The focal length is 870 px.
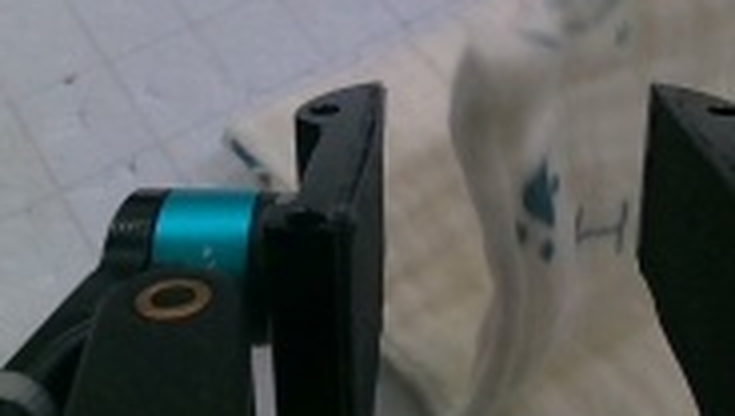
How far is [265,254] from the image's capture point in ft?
0.25

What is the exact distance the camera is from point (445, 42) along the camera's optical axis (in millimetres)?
189

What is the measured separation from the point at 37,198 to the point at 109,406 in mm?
112

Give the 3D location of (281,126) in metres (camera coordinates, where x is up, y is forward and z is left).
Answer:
(0.017, 0.175, 0.017)

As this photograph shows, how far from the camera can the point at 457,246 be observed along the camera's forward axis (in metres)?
0.17

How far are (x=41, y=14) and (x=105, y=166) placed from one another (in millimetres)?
42

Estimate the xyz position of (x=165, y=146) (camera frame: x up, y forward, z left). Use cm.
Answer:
(1.2, 17.1, 3.9)

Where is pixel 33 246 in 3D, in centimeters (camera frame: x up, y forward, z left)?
(-0.6, 15.9, 5.9)

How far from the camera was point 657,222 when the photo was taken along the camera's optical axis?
0.10 m

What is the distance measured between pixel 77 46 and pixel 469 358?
103 mm

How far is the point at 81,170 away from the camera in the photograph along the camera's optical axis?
167 mm

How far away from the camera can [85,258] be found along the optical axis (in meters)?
0.16

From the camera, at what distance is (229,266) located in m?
0.08

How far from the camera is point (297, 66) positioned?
0.18 meters

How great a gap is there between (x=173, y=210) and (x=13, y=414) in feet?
0.08

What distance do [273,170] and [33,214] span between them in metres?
0.04

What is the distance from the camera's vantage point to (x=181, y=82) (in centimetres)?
17.9
